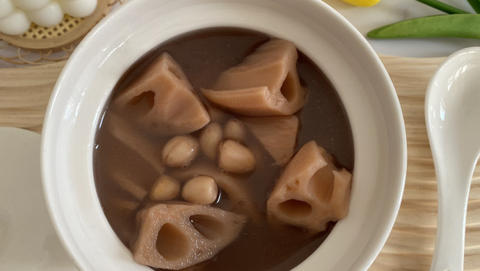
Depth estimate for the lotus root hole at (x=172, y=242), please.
278 mm

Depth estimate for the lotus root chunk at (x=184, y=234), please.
272 mm

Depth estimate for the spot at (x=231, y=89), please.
280 mm

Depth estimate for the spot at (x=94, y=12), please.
324 mm

